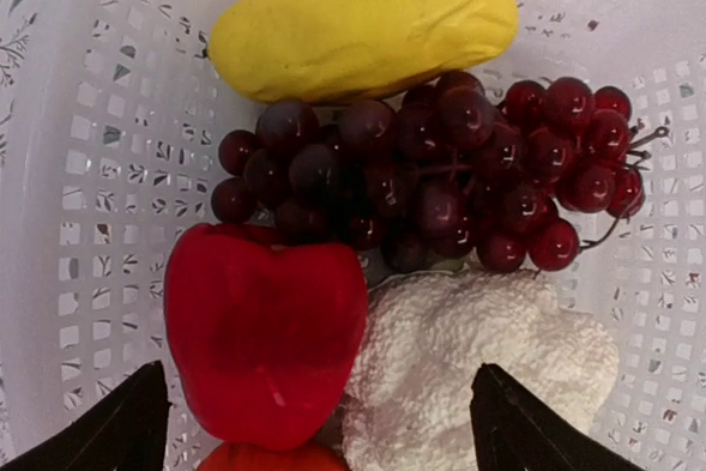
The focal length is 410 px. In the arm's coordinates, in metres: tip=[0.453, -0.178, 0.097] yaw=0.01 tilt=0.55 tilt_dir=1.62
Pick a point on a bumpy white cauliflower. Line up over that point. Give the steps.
Bumpy white cauliflower: pixel (440, 344)
Going straight down, the gripper lands at: (322, 358)
Gap right in the image ≈ 0.038 m
Gap up in the image ≈ 0.002 m
Image right, in the arm's axes = (cos(yaw), sin(yaw)) = (cos(0.01), sin(0.01)) = (1.000, 0.010)
Image up, in the arm's axes = (-sin(yaw), cos(yaw)) = (-0.010, 1.000)
Move = gap right · image right + gap up · image up = 0.038 · (1.000, 0.010) + 0.002 · (-0.010, 1.000) = (0.038, 0.002) m
Target = tip + move = (0.453, -0.178) + (0.038, 0.002) = (0.491, -0.176) m
Length of the move = √(0.038² + 0.002²) = 0.038 m
Lined up to begin with (within 0.02 m)? 0.038 ≥ 0.02, so no
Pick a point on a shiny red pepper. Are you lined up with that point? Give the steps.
Shiny red pepper: pixel (264, 333)
Going straight down, the gripper lands at: (322, 358)
Gap right in the image ≈ -0.018 m
Gap up in the image ≈ 0.009 m
Image right, in the arm's axes = (cos(yaw), sin(yaw)) = (cos(0.01), sin(0.01)) = (1.000, 0.010)
Image up, in the arm's axes = (-sin(yaw), cos(yaw)) = (-0.010, 1.000)
Move = gap right · image right + gap up · image up = -0.018 · (1.000, 0.010) + 0.009 · (-0.010, 1.000) = (-0.018, 0.009) m
Target = tip + move = (0.453, -0.178) + (-0.018, 0.009) = (0.435, -0.169) m
Length of the move = √((-0.018)² + 0.009²) = 0.02012 m
Lined up (within 0.02 m)? 0.02012 ≥ 0.02, so no
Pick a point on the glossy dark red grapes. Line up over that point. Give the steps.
Glossy dark red grapes: pixel (442, 182)
Going straight down, the gripper lands at: (322, 358)
Gap right in the image ≈ 0.041 m
Gap up in the image ≈ 0.056 m
Image right, in the arm's axes = (cos(yaw), sin(yaw)) = (cos(0.01), sin(0.01)) = (1.000, 0.010)
Image up, in the arm's axes = (-sin(yaw), cos(yaw)) = (-0.010, 1.000)
Move = gap right · image right + gap up · image up = 0.041 · (1.000, 0.010) + 0.056 · (-0.010, 1.000) = (0.040, 0.056) m
Target = tip + move = (0.453, -0.178) + (0.040, 0.056) = (0.493, -0.122) m
Length of the move = √(0.040² + 0.056²) = 0.069 m
Lined up to begin with (within 0.02 m)? 0.069 ≥ 0.02, so no
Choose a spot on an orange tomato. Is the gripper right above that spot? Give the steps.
Orange tomato: pixel (269, 462)
Going straight down, the gripper lands at: (322, 358)
Gap right in the image ≈ -0.023 m
Gap up in the image ≈ -0.055 m
Image right, in the arm's axes = (cos(yaw), sin(yaw)) = (cos(0.01), sin(0.01)) = (1.000, 0.010)
Image up, in the arm's axes = (-sin(yaw), cos(yaw)) = (-0.010, 1.000)
Move = gap right · image right + gap up · image up = -0.023 · (1.000, 0.010) + (-0.055) · (-0.010, 1.000) = (-0.022, -0.055) m
Target = tip + move = (0.453, -0.178) + (-0.022, -0.055) = (0.431, -0.233) m
Length of the move = √((-0.022)² + (-0.055)²) = 0.059 m
Lined up (within 0.02 m)? 0.059 ≥ 0.02, so no
